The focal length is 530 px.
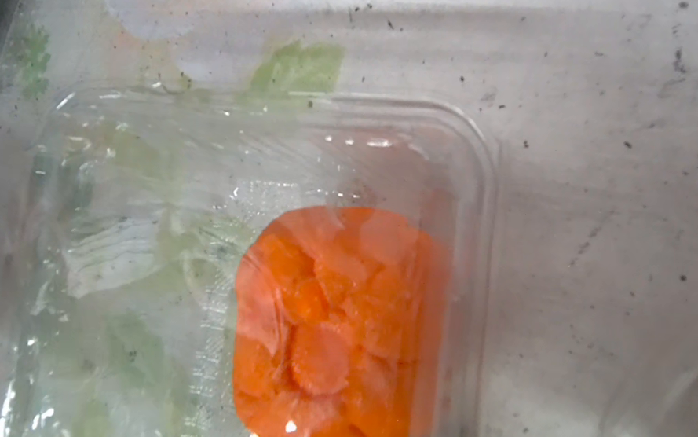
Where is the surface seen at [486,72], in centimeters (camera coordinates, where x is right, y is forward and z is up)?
(4.5, 16.4, 4.4)

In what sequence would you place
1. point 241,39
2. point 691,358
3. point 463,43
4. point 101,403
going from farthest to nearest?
point 101,403 → point 241,39 → point 463,43 → point 691,358

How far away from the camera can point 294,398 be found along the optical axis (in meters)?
0.144

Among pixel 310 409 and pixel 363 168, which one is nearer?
pixel 310 409

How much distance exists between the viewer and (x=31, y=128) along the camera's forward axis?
0.842 ft

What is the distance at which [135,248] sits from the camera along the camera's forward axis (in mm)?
224

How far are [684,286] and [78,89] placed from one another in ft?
0.814

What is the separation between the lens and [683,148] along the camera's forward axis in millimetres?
139

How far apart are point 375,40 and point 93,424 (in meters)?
0.183

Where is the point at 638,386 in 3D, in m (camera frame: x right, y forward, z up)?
(0.080, 0.143, -0.042)

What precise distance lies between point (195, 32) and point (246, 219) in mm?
77

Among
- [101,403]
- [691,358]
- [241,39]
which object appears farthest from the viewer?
[101,403]

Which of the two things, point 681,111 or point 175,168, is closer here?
point 681,111

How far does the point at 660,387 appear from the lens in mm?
140

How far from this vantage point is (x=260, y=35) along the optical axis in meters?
0.202

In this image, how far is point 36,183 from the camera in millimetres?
253

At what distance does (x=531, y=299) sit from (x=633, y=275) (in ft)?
0.095

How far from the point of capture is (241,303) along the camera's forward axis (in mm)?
157

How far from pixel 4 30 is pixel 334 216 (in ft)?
0.724

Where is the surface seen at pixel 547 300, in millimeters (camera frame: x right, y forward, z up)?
(59, 154, -22)

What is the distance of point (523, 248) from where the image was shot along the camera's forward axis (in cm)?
15.7

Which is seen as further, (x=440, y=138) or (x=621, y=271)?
(x=440, y=138)

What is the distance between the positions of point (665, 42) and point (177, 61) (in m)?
0.179
